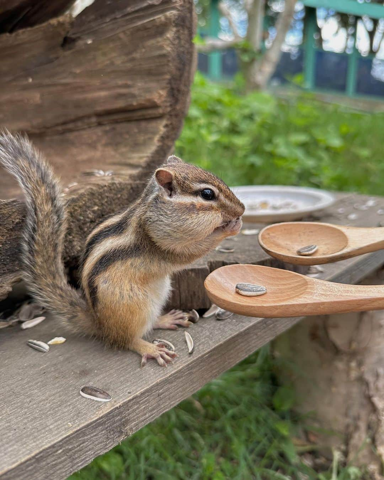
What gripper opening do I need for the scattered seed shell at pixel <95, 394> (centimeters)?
0.6 centimeters
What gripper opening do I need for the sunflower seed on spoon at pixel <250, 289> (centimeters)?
0.7 centimeters
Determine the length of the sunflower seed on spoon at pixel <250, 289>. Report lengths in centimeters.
1.7 centimeters
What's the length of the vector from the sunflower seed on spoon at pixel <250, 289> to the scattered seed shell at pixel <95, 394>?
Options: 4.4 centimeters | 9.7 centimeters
9.7 centimeters
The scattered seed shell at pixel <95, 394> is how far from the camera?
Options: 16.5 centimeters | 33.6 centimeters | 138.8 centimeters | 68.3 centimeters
33.6 centimeters
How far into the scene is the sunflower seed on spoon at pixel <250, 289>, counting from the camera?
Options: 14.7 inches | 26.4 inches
14.7 inches
